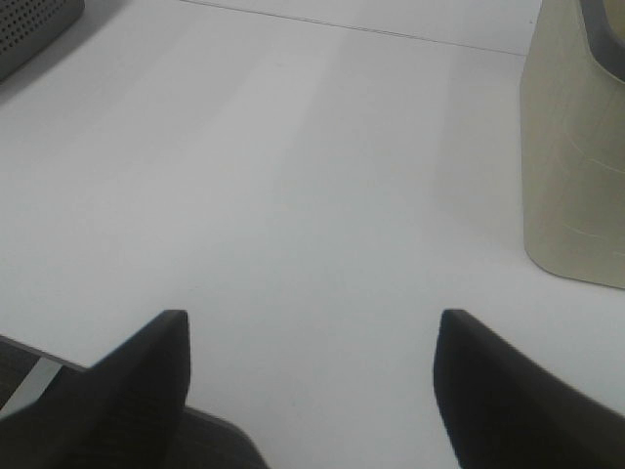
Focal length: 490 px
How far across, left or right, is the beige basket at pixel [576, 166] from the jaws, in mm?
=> Right by 191 mm
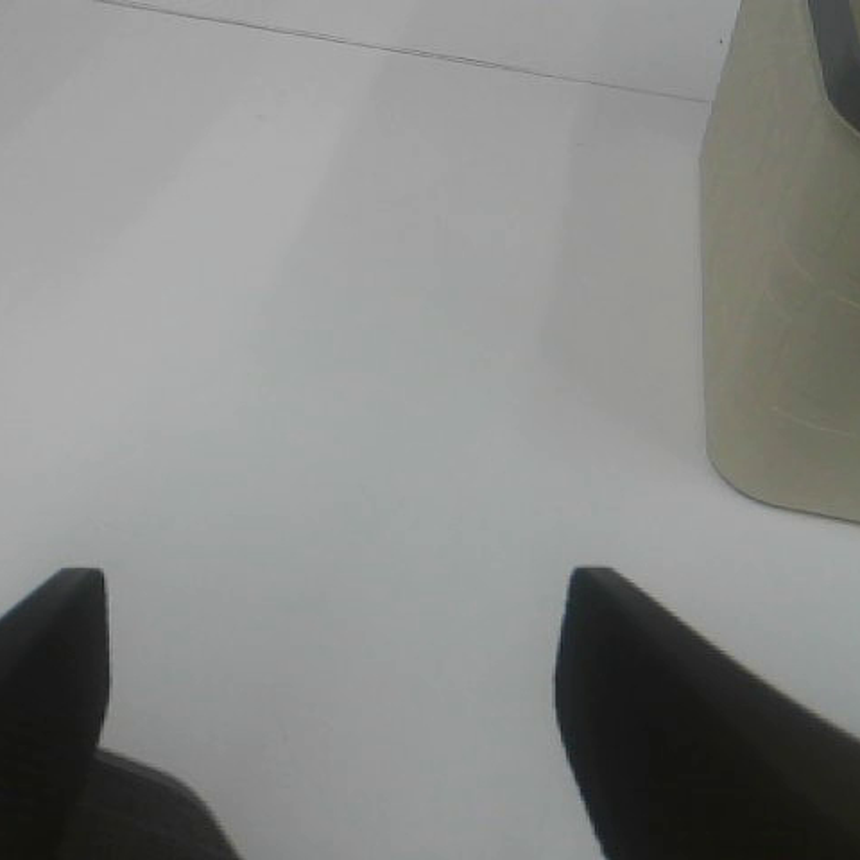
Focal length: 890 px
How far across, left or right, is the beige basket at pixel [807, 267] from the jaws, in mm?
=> Right by 182 mm
